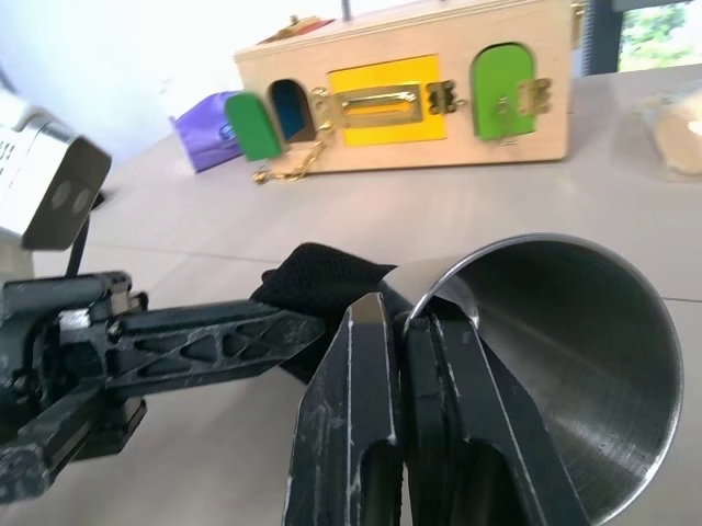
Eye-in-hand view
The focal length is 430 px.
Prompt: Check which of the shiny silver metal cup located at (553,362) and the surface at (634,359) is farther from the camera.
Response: the shiny silver metal cup located at (553,362)

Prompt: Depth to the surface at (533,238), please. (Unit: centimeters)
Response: 8.1 centimeters

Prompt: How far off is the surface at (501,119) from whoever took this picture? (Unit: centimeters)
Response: 32.8 centimeters

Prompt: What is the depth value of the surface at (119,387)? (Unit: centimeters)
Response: 14.3 centimeters

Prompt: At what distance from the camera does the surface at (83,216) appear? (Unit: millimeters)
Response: 152 millimeters

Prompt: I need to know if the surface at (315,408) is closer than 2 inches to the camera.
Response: no

